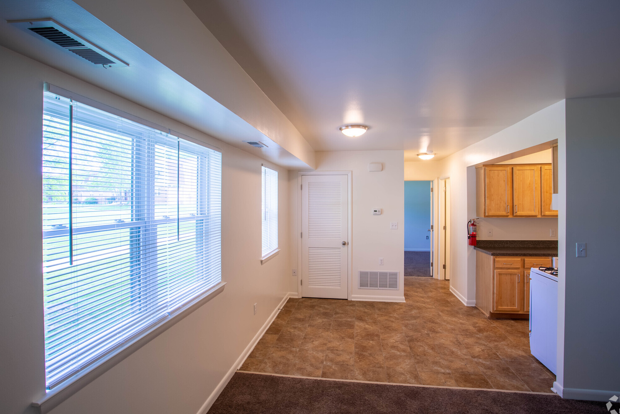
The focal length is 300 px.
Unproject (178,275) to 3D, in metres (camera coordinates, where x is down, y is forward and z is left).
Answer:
(0.45, 2.00, 0.87)

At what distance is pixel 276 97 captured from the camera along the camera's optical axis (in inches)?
93.9

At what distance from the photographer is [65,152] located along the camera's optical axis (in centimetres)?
120

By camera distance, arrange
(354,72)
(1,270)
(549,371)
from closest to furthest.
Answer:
(1,270)
(354,72)
(549,371)

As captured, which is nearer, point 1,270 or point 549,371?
point 1,270

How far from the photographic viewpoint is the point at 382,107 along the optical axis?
2591 mm

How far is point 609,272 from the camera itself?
94.9 inches

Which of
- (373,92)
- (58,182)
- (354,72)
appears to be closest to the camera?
(58,182)

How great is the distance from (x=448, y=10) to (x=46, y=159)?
173cm

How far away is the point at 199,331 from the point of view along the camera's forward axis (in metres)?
2.17

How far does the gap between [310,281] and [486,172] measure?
3.21 meters

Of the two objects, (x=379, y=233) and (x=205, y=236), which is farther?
(x=379, y=233)

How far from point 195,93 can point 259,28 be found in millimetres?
436

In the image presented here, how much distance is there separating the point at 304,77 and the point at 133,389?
2.04 metres

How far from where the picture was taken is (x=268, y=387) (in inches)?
102

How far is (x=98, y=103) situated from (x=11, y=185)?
505 mm

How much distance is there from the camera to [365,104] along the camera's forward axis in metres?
2.51

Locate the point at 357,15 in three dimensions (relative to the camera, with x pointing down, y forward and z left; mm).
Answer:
(-844, 1319, -210)

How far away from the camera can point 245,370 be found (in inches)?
111

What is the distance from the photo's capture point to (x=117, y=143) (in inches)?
57.9

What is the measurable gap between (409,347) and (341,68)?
2.94m

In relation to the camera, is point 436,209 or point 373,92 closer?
point 373,92

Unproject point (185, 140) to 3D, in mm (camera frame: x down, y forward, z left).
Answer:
(-453, 2058, 856)
